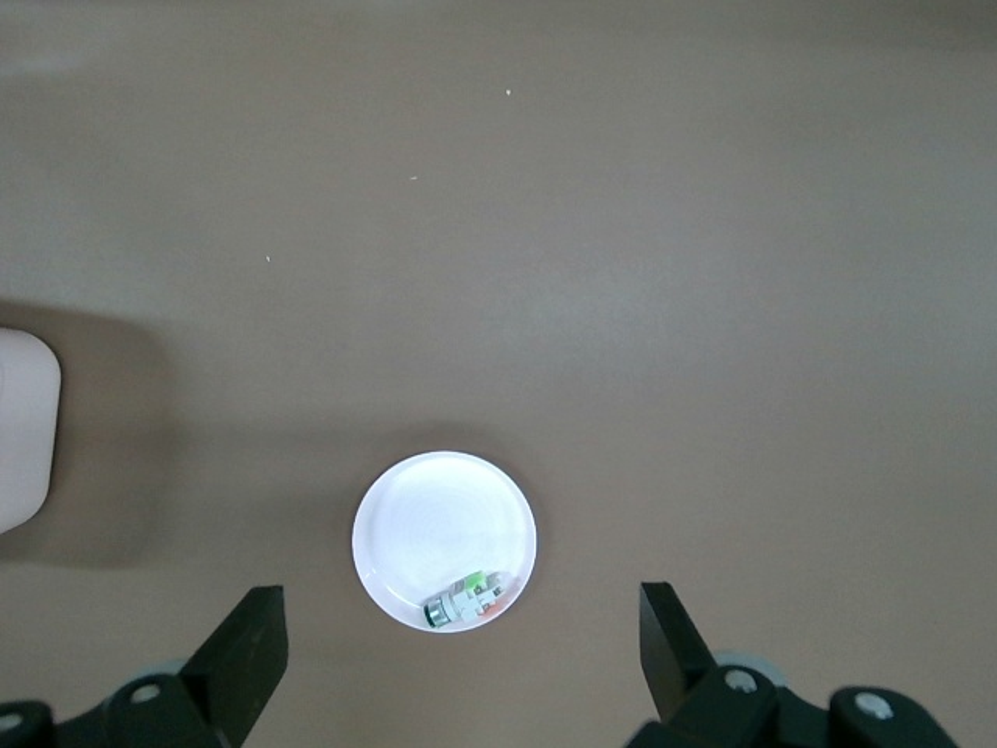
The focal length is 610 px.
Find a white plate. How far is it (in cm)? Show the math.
Position in the image: (444, 518)
Edges: (352, 542), (535, 542)
Apparent size = 535 - 352 = 183 px
Actual size ≈ 18.4 cm
Distance from the camera = focal length * actual size / apparent size = 610 * 18.4 / 183 = 61.3 cm
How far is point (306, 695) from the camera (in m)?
0.623
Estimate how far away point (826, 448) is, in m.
0.627
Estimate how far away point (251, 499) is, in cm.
61.5
